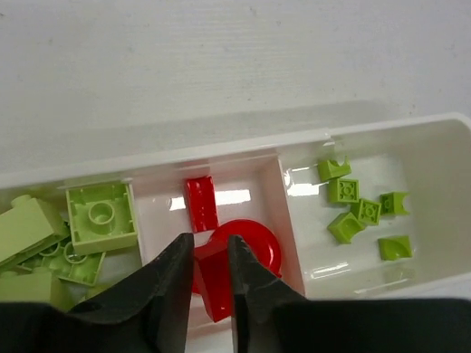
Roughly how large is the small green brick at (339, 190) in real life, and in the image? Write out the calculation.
Actual size ≈ 2.0 cm
Opposite edges: (328, 190), (358, 190)
Size in the image = 358 - 328 = 30 px
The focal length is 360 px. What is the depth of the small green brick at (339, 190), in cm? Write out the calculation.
Depth = focal length · actual size / size in the image = 360 · 2.0 / 30 = 24.0 cm
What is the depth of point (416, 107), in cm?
28.0
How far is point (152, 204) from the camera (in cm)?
22.8
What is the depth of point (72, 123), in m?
0.228
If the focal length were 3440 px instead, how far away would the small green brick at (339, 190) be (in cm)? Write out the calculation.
Depth = focal length · actual size / size in the image = 3440 · 2.0 / 30 = 229.3 cm
